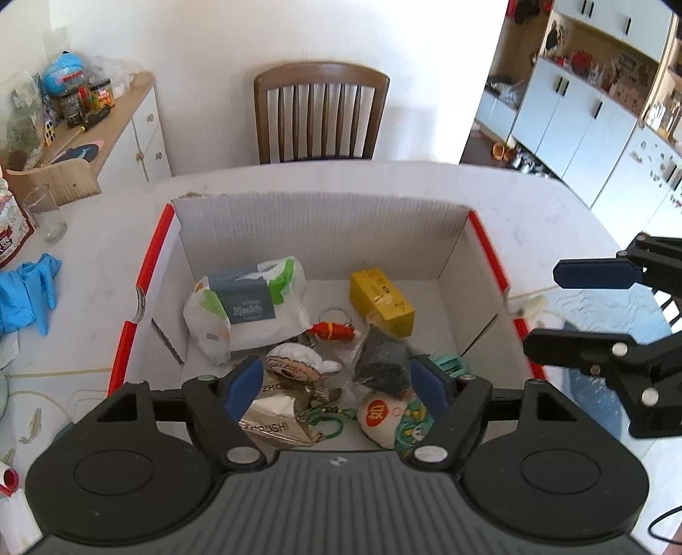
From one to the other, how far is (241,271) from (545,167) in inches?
105.40

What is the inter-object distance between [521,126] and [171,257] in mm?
2836

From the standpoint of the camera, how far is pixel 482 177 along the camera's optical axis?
0.54 meters

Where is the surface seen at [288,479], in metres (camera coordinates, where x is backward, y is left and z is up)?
(-0.051, 0.009, -0.036)

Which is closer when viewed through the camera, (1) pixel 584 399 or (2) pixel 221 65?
(1) pixel 584 399

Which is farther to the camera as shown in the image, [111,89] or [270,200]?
[111,89]

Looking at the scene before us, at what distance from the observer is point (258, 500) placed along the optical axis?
0.04m

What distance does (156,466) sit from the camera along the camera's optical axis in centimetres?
4.8

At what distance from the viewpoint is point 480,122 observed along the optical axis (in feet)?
8.44

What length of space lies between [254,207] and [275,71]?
793 millimetres

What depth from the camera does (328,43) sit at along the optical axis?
840 millimetres

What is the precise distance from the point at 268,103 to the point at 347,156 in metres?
0.36

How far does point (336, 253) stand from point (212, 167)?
1.00 meters

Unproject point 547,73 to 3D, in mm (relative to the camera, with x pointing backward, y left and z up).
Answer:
(-1633, -1606, 1607)

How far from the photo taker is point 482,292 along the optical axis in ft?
0.85

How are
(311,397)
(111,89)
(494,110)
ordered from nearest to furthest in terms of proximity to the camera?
1. (311,397)
2. (111,89)
3. (494,110)

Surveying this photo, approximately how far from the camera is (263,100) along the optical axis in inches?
33.32

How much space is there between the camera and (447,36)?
0.88 m

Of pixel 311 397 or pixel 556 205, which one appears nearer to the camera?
pixel 311 397

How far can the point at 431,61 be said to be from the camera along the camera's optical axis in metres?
0.97

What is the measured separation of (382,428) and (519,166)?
266.8 cm

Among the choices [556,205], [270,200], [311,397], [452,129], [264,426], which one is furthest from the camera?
[452,129]

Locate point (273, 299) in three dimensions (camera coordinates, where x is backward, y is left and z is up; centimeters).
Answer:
(-25.0, 5.1, -1.2)
